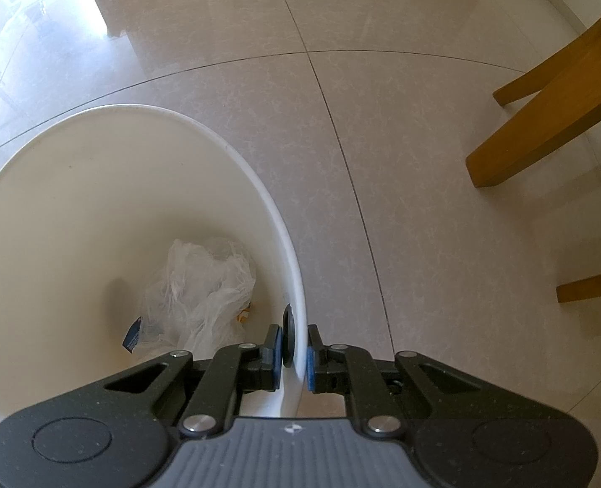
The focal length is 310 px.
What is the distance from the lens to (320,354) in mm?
94

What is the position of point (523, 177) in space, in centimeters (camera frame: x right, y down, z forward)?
(38.8, -12.2, 43.6)

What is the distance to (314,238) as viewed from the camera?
1.224ft

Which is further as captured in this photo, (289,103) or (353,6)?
(353,6)

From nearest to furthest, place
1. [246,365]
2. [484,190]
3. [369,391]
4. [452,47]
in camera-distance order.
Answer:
[369,391]
[246,365]
[484,190]
[452,47]

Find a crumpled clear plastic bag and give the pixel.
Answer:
(199,292)

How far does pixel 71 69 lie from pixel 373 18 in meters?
0.622

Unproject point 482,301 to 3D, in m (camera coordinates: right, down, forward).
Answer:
(0.248, 0.076, 0.371)

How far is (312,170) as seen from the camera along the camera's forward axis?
1.303 ft

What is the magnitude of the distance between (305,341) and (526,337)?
438 millimetres

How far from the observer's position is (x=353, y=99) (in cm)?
43.6

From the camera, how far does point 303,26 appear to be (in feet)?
1.572

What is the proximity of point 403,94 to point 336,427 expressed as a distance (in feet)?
1.679

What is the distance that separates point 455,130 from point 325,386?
0.489 meters

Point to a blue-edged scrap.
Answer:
(132,336)

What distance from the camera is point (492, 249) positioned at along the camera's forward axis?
39.3 cm

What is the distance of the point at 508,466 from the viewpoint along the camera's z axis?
0.113 ft

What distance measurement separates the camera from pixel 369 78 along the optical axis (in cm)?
45.3

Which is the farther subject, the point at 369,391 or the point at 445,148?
the point at 445,148
